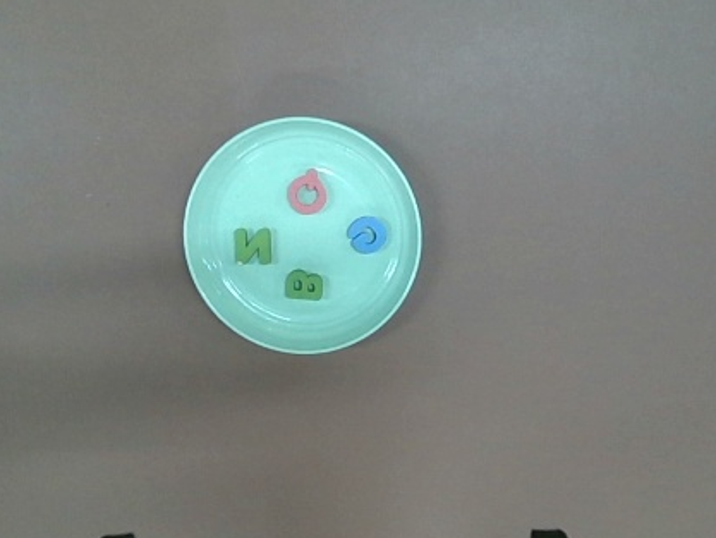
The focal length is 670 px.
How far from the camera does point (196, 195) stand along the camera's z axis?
0.556 m

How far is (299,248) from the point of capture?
1.901 ft

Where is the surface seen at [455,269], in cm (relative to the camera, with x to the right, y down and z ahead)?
(8.6, 0.1, 58.2)

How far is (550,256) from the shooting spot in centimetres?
57.7

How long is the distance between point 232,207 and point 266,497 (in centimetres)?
27.6

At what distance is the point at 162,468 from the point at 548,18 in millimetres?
526

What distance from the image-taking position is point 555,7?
21.34 inches

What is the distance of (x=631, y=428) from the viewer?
601 millimetres

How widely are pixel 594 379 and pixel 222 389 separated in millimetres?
341

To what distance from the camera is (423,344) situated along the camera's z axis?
595 millimetres

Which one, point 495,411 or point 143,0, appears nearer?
point 143,0

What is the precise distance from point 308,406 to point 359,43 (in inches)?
12.56

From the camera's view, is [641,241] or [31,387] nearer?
[641,241]

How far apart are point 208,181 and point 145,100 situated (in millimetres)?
88

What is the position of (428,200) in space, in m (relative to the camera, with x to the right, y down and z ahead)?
(0.061, -0.058, 0.573)

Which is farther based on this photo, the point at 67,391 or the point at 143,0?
the point at 67,391

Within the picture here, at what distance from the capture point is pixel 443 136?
563 millimetres

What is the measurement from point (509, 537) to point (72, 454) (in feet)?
1.390

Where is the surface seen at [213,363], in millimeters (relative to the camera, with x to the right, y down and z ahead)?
(-131, 86, 605)

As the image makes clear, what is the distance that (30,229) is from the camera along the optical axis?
590mm

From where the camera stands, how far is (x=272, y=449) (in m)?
0.617
